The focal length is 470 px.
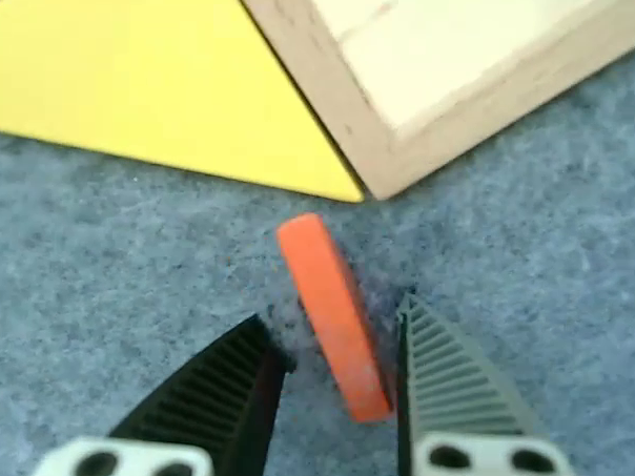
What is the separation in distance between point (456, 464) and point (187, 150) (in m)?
0.075

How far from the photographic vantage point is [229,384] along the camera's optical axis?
0.099 m

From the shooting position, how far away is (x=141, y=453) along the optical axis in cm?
7.4

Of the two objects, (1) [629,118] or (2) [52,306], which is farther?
(2) [52,306]

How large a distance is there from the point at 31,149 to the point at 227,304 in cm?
5.6

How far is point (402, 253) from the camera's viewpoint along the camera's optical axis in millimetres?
112

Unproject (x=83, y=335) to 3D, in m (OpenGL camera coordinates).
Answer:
(-0.061, -0.026, -0.125)

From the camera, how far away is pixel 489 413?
8.4 centimetres

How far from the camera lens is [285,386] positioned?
0.431 feet

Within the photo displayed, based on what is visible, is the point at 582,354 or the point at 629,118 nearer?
the point at 629,118

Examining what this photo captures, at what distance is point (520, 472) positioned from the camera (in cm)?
7.2

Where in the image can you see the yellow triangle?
(158, 82)

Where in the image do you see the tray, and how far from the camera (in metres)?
(398, 144), 0.097 metres

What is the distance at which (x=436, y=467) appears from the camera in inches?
2.86

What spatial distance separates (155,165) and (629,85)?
9.8 centimetres

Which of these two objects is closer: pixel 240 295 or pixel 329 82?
pixel 329 82

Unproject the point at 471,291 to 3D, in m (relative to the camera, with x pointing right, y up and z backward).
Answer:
(0.038, -0.013, -0.116)

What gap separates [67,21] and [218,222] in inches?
1.89

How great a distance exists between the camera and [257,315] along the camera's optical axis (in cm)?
12.3
